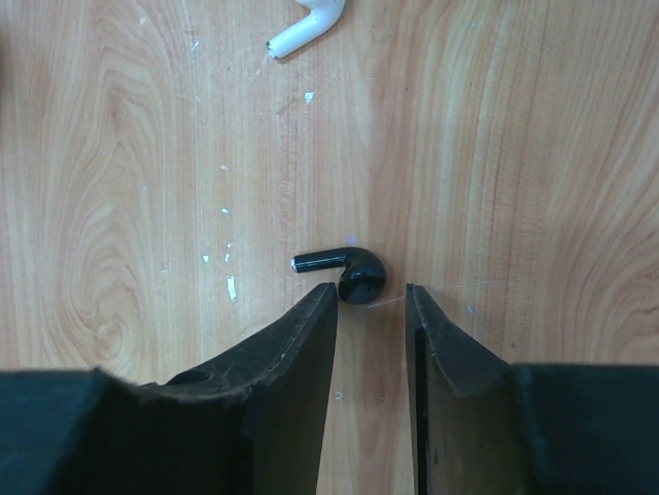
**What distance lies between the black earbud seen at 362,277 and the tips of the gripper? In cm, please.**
I'd put it at 0.8 cm.

